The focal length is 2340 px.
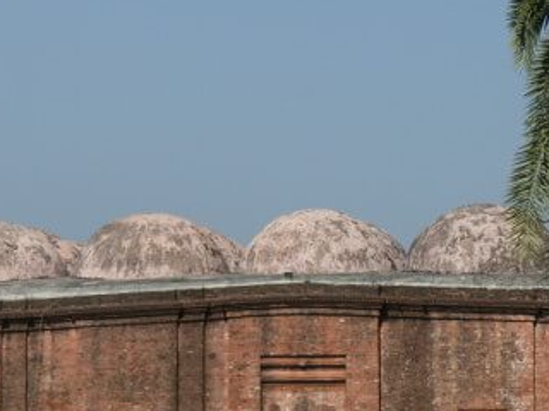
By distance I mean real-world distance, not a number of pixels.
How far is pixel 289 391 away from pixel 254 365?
1.74ft

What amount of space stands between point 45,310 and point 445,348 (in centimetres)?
518

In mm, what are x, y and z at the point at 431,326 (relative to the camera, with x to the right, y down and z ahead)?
(1950, 1505, 29175)

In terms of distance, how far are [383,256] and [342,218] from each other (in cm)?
82

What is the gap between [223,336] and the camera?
29.1 m

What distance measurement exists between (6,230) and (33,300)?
4.54 m

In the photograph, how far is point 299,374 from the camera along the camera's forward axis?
94.6ft

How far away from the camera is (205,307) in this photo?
95.6 ft

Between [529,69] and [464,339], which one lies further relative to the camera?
[464,339]

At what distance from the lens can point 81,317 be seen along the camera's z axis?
29.9m

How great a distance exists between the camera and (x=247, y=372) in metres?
28.9

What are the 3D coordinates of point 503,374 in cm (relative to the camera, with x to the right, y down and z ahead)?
(285, 211, 2927)

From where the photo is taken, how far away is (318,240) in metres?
32.3

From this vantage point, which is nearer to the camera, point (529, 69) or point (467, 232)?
point (529, 69)

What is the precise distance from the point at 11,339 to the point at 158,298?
2293 mm

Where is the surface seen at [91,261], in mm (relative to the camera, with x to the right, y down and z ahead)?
(-2602, 794, 33262)

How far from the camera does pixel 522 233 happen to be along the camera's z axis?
811 inches

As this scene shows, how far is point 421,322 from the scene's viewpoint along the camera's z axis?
29.1m

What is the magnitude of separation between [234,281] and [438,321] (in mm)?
2609

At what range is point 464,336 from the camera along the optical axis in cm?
2924

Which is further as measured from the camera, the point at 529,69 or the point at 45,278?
the point at 45,278
